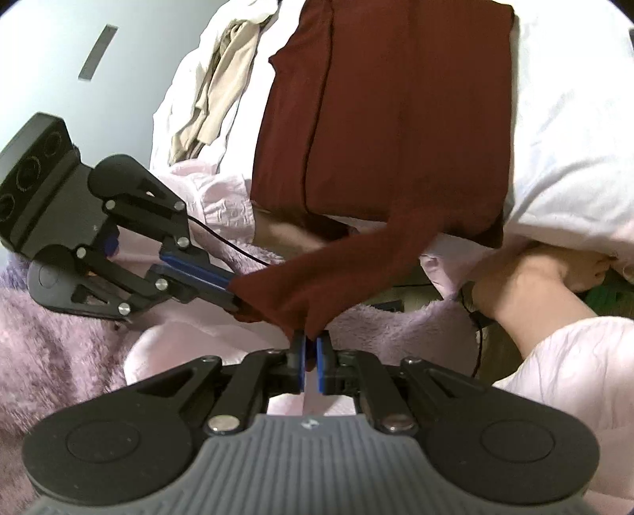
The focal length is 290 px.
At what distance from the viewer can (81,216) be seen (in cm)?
17.5

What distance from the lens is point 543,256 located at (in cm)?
22.6

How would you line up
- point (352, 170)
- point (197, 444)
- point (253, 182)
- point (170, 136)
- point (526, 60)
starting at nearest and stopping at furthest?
point (197, 444), point (526, 60), point (352, 170), point (253, 182), point (170, 136)

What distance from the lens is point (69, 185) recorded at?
6.76 inches

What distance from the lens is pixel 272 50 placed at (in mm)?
484

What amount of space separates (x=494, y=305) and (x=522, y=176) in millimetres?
127

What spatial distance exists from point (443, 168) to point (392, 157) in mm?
58

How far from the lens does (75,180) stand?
0.18 meters

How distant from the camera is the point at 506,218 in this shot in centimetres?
22.5

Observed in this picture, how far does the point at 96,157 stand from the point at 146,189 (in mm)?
1781

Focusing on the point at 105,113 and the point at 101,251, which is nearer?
the point at 101,251

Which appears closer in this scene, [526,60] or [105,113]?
[526,60]

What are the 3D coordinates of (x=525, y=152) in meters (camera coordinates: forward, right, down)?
(0.190, 0.181, -0.098)

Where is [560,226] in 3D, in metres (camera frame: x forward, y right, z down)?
(0.186, 0.212, -0.036)

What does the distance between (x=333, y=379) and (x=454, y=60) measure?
307 millimetres

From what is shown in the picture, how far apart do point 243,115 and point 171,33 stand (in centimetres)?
161.6

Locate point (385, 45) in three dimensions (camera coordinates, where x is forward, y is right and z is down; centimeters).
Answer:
(28.4, 9.1, -27.5)

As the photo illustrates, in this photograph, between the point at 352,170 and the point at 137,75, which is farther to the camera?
the point at 137,75

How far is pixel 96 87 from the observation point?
1.17 metres

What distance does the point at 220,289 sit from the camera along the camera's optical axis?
0.622 feet

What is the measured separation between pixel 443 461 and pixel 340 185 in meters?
0.32

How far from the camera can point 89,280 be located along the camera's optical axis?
0.17 meters

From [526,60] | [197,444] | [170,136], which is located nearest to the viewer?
[197,444]
